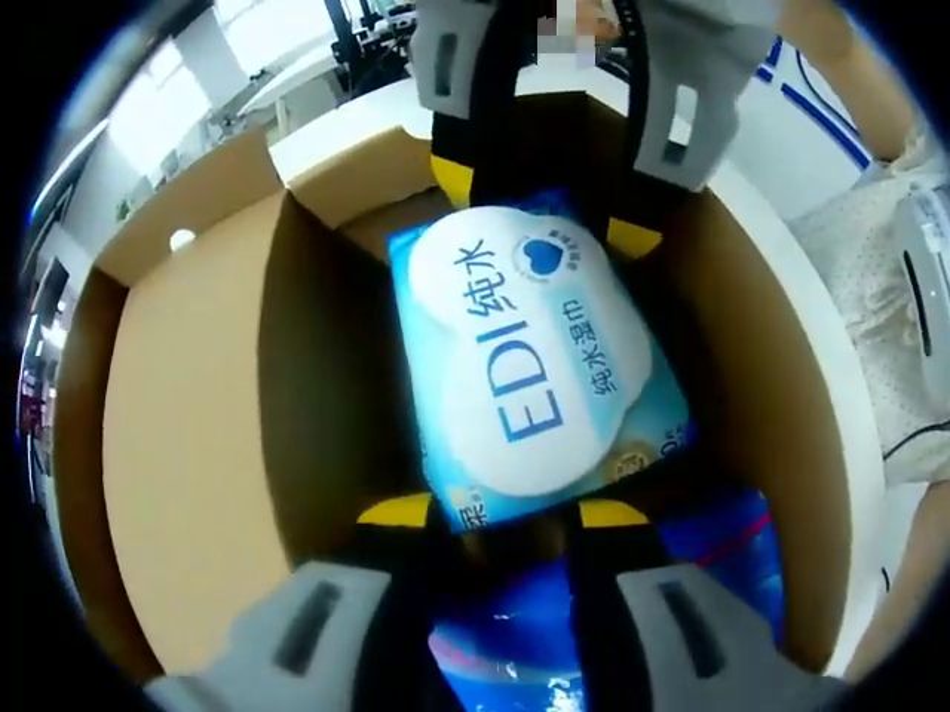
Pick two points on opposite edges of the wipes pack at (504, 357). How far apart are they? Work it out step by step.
Real span ~ 8.2 cm
Edges: (413, 392), (636, 309)
Apparent span = sqrt((636 - 413)**2 + (392 - 309)**2) = 238 px
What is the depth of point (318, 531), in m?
0.07
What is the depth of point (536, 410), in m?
0.09
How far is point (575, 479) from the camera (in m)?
0.09
